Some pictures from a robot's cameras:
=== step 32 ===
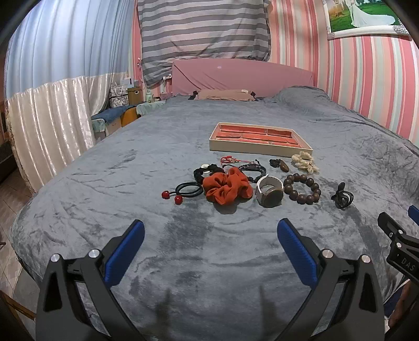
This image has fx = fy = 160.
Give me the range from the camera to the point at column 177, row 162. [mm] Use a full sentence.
The point at column 177, row 162 lies at roughly 430 millimetres from the camera.
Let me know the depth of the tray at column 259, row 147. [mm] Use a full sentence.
In this image, the depth of the tray at column 259, row 147 is roughly 462 millimetres.
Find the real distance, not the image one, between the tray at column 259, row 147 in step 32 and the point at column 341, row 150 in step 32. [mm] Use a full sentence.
The point at column 341, row 150 in step 32 lies at a distance from the tray at column 259, row 147 in step 32 of about 417 millimetres.
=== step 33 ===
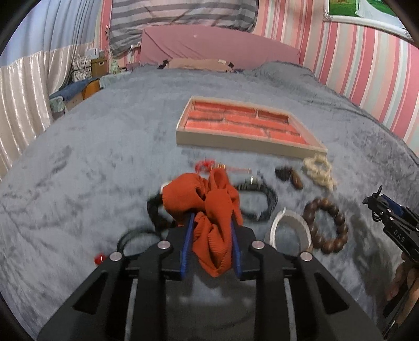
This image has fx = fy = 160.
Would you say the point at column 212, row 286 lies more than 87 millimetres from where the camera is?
Yes.
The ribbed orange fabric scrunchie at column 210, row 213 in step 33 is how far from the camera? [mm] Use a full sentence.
The camera is separated from the ribbed orange fabric scrunchie at column 210, row 213 in step 33 by 110 millimetres.
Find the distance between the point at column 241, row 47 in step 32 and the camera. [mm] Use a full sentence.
The distance between the lens and the point at column 241, row 47 in step 32 is 1639 millimetres.
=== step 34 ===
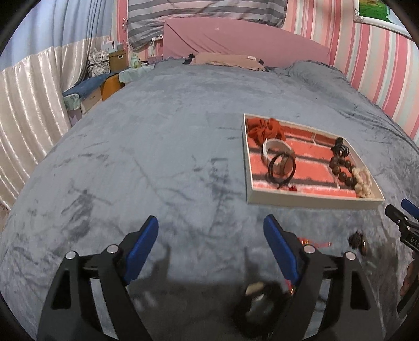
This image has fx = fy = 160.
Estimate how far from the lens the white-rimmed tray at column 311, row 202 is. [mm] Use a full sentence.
The white-rimmed tray at column 311, row 202 is at a depth of 204 millimetres.
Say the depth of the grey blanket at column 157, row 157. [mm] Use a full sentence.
From the viewpoint of this photo, the grey blanket at column 157, row 157 is 282 millimetres away.
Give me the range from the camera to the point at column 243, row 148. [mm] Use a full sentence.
The point at column 243, row 148 appears at a camera distance of 320 millimetres.
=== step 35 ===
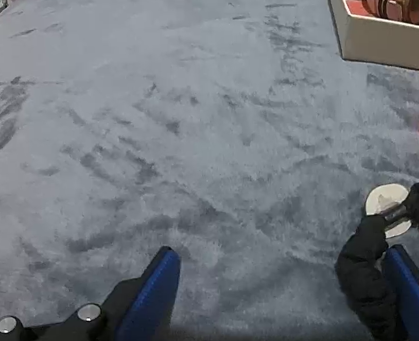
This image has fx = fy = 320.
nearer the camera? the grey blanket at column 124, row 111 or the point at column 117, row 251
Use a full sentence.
Comparing the grey blanket at column 124, row 111 and the point at column 117, row 251, the smaller distance from the camera belongs to the point at column 117, row 251.
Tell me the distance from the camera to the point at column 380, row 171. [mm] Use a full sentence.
From the look of it, the point at column 380, row 171 is 134 millimetres from the camera.
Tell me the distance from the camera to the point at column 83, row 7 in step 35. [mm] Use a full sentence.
The range from the camera to the point at column 83, row 7 in step 35 is 311 millimetres.
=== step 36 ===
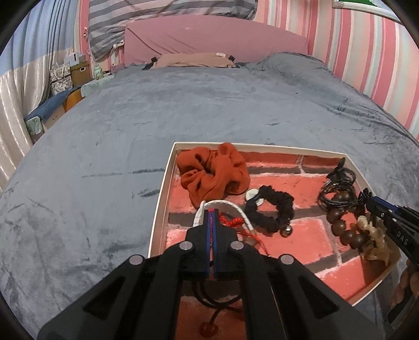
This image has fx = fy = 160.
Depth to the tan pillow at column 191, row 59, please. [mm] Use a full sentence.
The z-distance from the camera to the tan pillow at column 191, row 59 is 1131 millimetres.
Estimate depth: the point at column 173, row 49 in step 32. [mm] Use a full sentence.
The scene depth at the point at column 173, row 49 in step 32 is 1661 millimetres.
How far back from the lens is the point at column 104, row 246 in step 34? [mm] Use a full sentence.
The camera's distance to the point at column 104, row 246 in step 34 comes out to 156 millimetres.
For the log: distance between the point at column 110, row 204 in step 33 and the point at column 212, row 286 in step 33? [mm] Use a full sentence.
Measured in 3D, the distance from the point at column 110, row 204 in step 33 to the point at column 212, row 286 in step 33 is 159 millimetres.
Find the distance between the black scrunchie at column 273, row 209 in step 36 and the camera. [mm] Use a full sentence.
The camera's distance to the black scrunchie at column 273, row 209 in step 36 comes out to 186 millimetres.
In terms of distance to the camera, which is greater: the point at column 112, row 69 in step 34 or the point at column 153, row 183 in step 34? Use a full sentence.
Of the point at column 112, row 69 in step 34 and the point at column 153, row 183 in step 34, the one farther from the camera is the point at column 112, row 69 in step 34.
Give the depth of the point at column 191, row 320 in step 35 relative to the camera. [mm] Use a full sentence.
The point at column 191, row 320 in step 35 is at a depth of 107 millimetres.
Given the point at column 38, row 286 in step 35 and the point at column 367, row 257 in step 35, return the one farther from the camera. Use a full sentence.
Between the point at column 38, row 286 in step 35 and the point at column 367, row 257 in step 35, the greater distance from the camera belongs to the point at column 38, row 286 in step 35.
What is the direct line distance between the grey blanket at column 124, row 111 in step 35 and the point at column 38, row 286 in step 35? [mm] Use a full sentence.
Measured in 3D, the distance from the grey blanket at column 124, row 111 in step 35 to the point at column 38, row 286 in step 35 is 108 millimetres.
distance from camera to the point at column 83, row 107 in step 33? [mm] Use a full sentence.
Along the camera's viewing axis, the point at column 83, row 107 in step 33 is 453 millimetres out.
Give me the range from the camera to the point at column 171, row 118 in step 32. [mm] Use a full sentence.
The photo places the point at column 171, row 118 in step 32 at a depth of 875 millimetres.
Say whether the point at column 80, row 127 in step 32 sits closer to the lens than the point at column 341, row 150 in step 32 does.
No.
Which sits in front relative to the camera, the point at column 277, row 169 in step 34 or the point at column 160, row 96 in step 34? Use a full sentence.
Depth-wise, of the point at column 277, row 169 in step 34 and the point at column 160, row 96 in step 34, the nearer is the point at column 277, row 169 in step 34.
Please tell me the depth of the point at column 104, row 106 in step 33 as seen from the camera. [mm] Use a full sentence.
From the look of it, the point at column 104, row 106 in step 33 is 448 millimetres from the camera.
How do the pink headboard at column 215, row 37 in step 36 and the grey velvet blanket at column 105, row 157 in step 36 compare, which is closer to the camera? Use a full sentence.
Looking at the pink headboard at column 215, row 37 in step 36 and the grey velvet blanket at column 105, row 157 in step 36, what sits nearer the lens is the grey velvet blanket.
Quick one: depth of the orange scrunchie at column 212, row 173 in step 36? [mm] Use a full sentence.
From the lens, the orange scrunchie at column 212, row 173 in step 36 is about 174 millimetres away.
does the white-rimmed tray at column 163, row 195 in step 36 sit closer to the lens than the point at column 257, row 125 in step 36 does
Yes.
